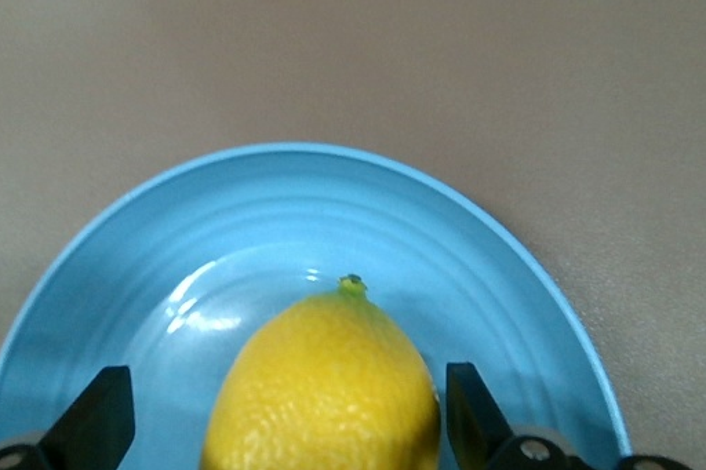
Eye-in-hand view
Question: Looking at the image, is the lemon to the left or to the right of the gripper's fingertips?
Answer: right

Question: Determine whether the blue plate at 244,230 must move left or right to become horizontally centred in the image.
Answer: right

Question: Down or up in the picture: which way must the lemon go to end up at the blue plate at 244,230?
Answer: up

